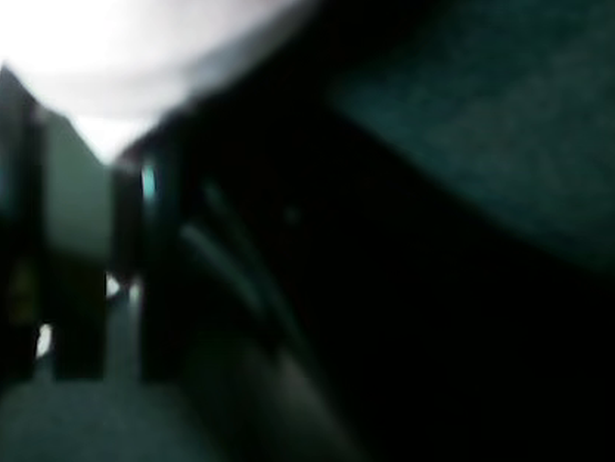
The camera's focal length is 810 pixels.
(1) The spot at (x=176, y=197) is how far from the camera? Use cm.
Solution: about 9.2 cm
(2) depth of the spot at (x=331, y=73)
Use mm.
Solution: about 94 mm
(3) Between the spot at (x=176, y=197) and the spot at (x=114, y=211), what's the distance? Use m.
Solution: about 0.008 m
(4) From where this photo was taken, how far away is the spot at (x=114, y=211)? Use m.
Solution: about 0.094 m
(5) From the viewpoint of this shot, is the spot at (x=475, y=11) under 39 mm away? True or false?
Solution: false
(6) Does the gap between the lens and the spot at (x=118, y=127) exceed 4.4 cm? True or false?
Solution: true
